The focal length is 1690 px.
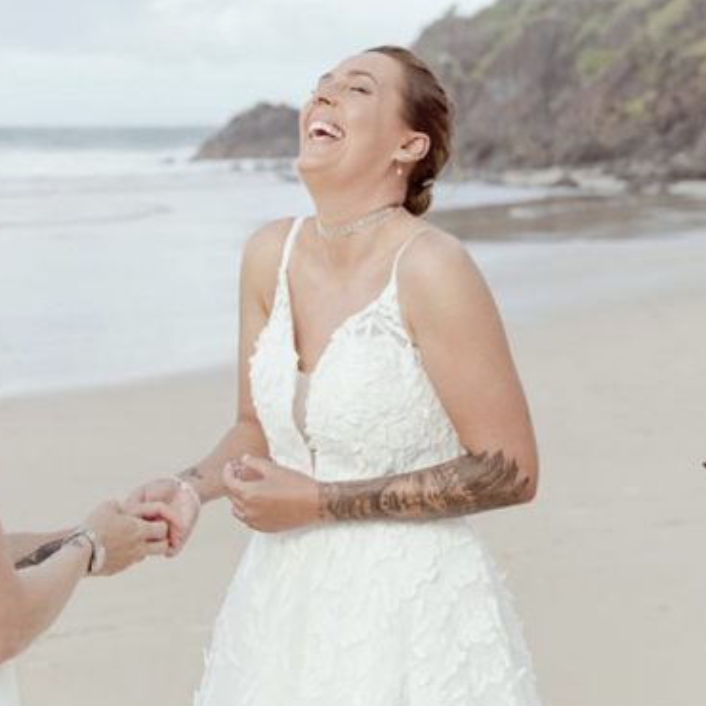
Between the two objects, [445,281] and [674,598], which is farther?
[674,598]

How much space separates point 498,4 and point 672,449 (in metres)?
67.2

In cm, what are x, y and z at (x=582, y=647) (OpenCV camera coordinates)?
(83, 107, 621)

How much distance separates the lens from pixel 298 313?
3.20m

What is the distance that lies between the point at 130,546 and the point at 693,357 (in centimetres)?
905

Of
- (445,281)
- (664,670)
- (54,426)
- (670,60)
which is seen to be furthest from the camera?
(670,60)

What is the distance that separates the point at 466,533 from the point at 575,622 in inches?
135

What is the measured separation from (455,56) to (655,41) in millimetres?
10093

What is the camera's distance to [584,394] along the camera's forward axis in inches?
411

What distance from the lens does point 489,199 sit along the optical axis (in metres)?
29.2

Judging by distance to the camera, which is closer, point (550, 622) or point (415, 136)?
point (415, 136)

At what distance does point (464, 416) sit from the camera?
2.98 metres

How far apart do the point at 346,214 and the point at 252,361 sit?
34cm

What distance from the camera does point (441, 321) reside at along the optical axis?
2.94 meters

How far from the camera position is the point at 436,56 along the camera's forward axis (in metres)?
67.6

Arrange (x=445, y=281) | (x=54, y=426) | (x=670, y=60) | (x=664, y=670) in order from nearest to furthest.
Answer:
(x=445, y=281)
(x=664, y=670)
(x=54, y=426)
(x=670, y=60)

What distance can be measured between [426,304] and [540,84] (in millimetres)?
55787

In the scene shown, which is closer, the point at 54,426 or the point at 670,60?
the point at 54,426

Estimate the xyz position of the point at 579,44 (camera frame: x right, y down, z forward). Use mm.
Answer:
(8356, -11395, 62486)

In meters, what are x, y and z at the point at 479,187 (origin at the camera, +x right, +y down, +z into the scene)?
(2.48, -3.22, 33.01)

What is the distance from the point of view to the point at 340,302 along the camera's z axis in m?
3.11

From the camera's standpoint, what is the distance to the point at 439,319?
116 inches

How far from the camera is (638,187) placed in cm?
3109
